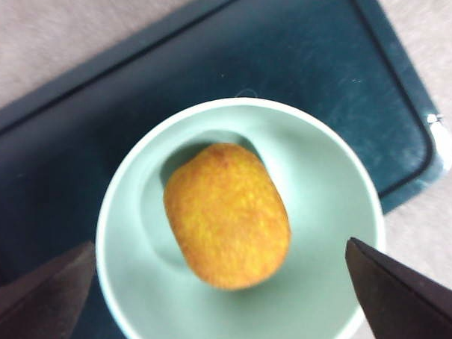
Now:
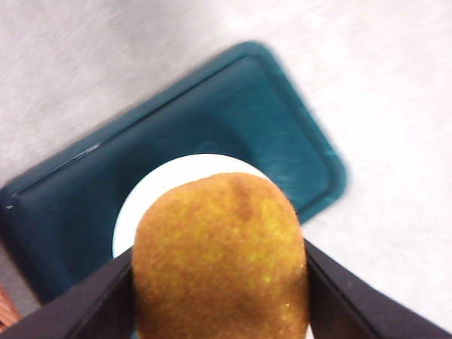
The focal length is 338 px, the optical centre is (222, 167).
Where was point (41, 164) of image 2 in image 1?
[1, 108]
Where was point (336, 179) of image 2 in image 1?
[434, 153]
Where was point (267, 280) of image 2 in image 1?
moved
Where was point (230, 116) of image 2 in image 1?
[283, 49]
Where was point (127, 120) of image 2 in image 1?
[129, 48]
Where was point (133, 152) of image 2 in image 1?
[137, 97]
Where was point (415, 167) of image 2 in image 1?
out of view
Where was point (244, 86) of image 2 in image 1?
[307, 4]
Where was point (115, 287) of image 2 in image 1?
on the gripper
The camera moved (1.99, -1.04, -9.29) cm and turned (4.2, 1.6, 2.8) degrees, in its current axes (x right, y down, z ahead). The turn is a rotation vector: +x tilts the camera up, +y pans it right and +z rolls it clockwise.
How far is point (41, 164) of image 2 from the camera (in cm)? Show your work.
In image 1: (1, 108)
Lens distortion: small
Corrected for the turn = (1, 108) rotated by (-4.2, -1.6, -2.8) degrees = (-13, 144)
Shift in x = -13 - 41 = -54 px
Pixels from centre = -13 - 222 = -235 px
Depth = (focal length · move right - pixels from centre · move ahead) / shift = (338 · 1.99 - (-235) · (-9.29)) / (-54) = (672.62 - 2183.15) / (-54) = -1510.53 / (-54) = 28.0 cm
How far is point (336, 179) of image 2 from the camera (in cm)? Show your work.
In image 1: (434, 153)
Lens distortion: small
Corrected for the turn = (434, 153) rotated by (-4.2, -1.6, -2.8) degrees = (420, 168)
Shift in x = 420 - 336 = 84 px
Pixels from centre = 420 - 222 = 198 px
Depth = (focal length · move right - pixels from centre · move ahead) / shift = (338 · 1.99 - 198 · (-9.29)) / 84 = (672.62 - (-1839.42)) / 84 = 2512.04 / 84 = 29.9 cm
